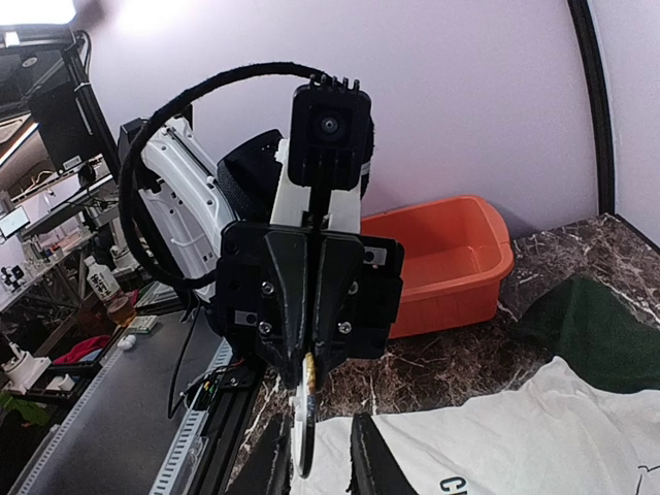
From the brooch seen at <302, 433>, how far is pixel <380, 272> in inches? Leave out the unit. 5
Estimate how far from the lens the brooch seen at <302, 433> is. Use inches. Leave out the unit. 4
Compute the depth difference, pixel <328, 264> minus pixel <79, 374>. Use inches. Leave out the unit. -23
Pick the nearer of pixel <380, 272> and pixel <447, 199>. pixel <380, 272>
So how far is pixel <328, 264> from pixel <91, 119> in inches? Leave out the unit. 31
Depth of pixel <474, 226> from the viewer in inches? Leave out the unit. 24
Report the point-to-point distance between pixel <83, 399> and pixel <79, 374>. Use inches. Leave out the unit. 5
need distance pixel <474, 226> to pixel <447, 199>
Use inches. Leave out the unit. 3
